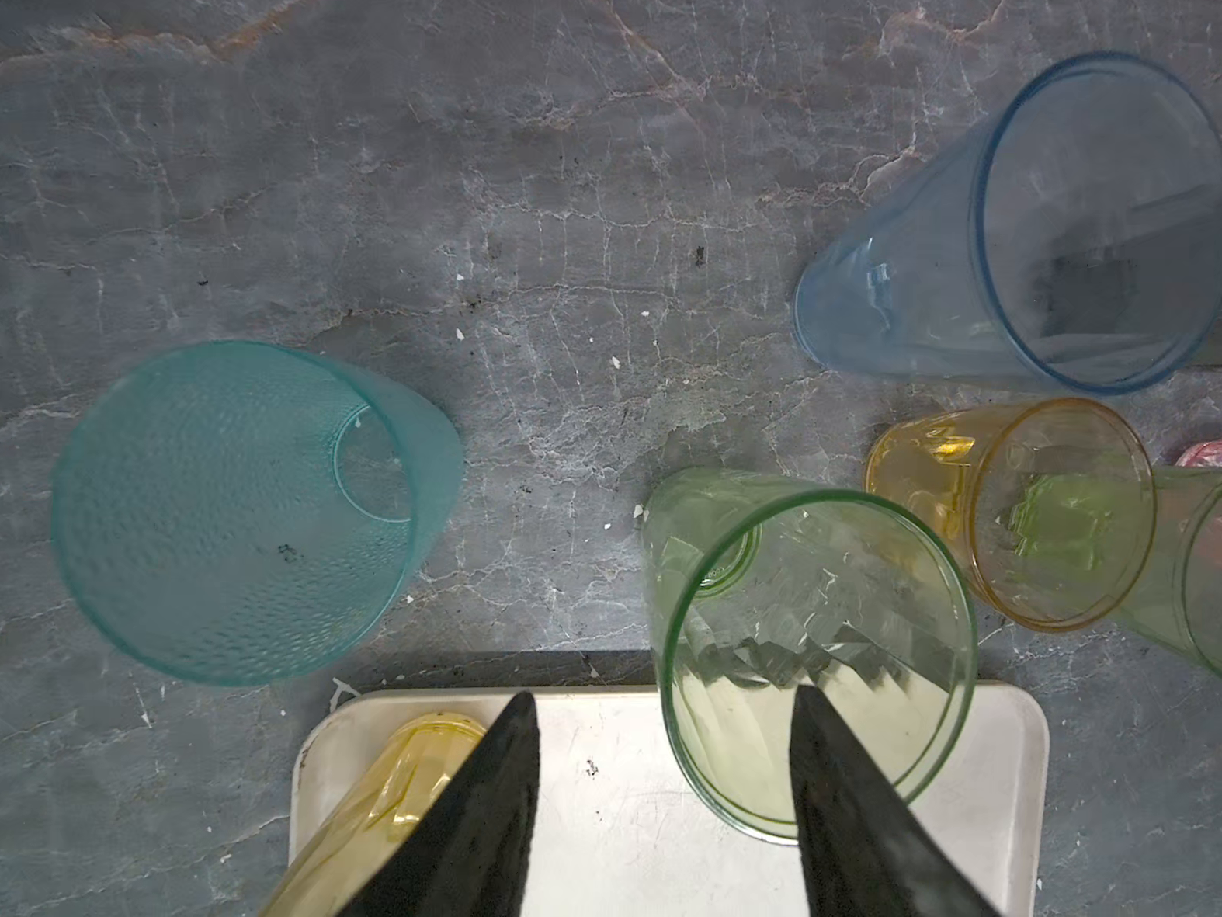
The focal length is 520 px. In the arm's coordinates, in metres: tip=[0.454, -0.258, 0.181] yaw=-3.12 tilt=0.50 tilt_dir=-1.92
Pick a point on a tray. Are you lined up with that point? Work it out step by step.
Tray: at (633, 850)
Where the gripper would land: (602, 542)
Error right in the image ≈ 0.015 m
Error up in the image ≈ -0.147 m
Image right, in the arm's axes = (cos(yaw), sin(yaw)) = (cos(-3.12), sin(-3.12)) = (-1.000, -0.022)
Image up, in the arm's axes = (-sin(yaw), cos(yaw)) = (0.022, -1.000)
Move = error right · image right + error up · image up = 0.015 · (-1.000, -0.022) + (-0.147) · (0.022, -1.000) = (-0.018, 0.147) m
Goal = tip + move = (0.454, -0.258) + (-0.018, 0.147) = (0.436, -0.111) m
Length of the move = √((-0.018)² + 0.147²) = 0.148 m
Lined up (within 0.02 m)? 0.148 ≥ 0.02, so no
